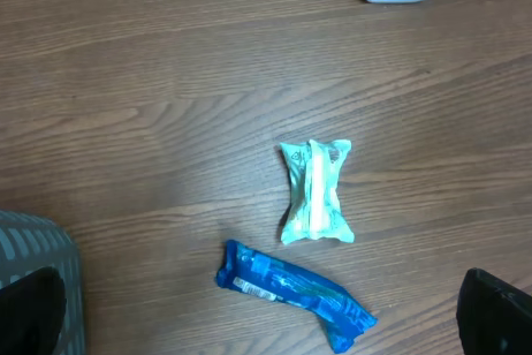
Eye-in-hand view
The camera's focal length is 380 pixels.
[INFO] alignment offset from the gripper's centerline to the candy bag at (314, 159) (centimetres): right: 6.4, then down: 11.3
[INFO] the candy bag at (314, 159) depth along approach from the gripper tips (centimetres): 29.9
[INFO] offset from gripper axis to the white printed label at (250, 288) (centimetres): left: 0.6, then down: 23.2
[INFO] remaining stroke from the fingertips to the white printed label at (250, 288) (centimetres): 22.7
